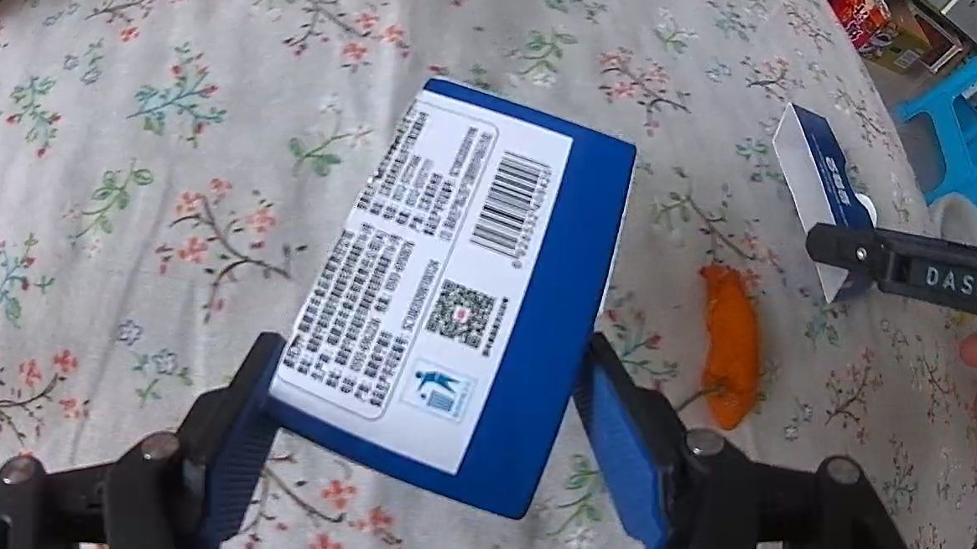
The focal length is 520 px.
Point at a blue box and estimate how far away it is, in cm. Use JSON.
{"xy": [461, 273], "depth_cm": 10.2}
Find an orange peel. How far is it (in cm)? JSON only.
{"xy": [730, 349], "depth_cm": 17.5}
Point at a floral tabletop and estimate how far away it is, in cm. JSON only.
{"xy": [113, 189], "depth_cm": 18.4}
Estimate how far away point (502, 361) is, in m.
0.10
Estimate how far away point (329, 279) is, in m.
0.10
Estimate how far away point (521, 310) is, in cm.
9.9
